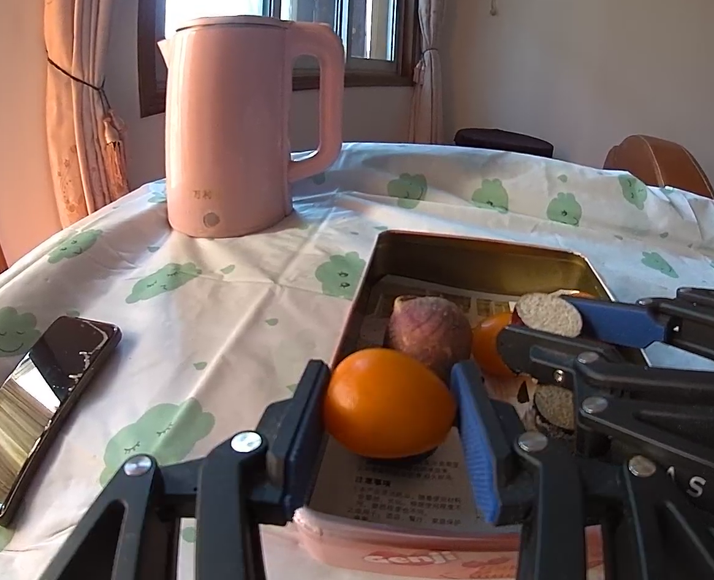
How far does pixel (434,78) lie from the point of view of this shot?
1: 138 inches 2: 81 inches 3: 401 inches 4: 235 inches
2
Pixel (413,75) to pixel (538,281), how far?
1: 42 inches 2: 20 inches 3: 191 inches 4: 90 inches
4
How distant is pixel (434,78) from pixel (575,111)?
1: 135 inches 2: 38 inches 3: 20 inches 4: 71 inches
2
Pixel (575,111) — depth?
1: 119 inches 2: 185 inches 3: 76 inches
3
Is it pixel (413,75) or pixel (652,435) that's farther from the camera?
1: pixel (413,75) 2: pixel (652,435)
1
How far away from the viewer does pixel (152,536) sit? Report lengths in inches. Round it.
2 inches
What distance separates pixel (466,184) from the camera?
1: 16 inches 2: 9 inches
1
